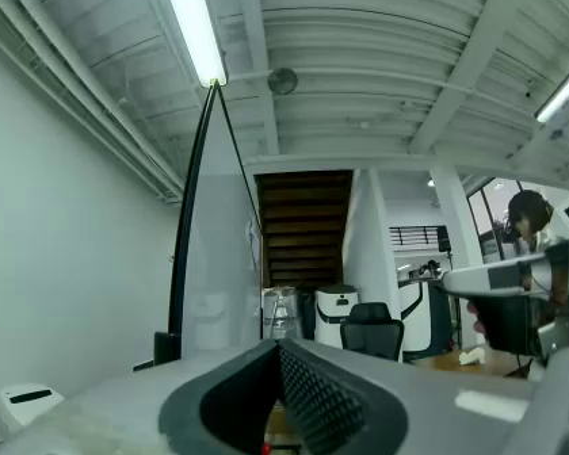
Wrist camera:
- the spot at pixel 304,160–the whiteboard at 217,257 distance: 1.87 meters
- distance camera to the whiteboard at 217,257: 0.46 meters
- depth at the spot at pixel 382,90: 1.56 meters
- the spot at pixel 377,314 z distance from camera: 1.50 meters
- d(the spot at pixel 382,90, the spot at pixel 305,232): 2.07 meters
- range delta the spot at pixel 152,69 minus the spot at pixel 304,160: -0.90 meters
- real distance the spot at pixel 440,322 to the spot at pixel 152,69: 3.65 meters
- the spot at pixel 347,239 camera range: 3.15 meters
